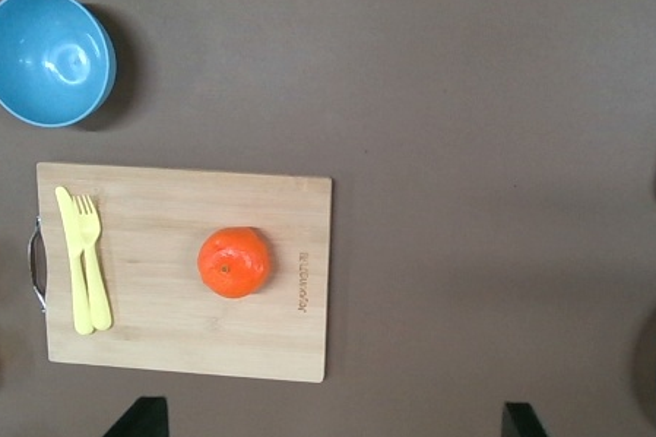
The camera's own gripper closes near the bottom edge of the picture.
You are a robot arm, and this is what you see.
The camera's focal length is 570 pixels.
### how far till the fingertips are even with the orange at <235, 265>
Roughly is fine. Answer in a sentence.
Counting only the direction the gripper points, the orange at <235, 265> is ahead of the jaw tips by 414 millimeters.

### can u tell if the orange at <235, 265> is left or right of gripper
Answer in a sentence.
Relative to the end effector, the orange at <235, 265> falls on the left.

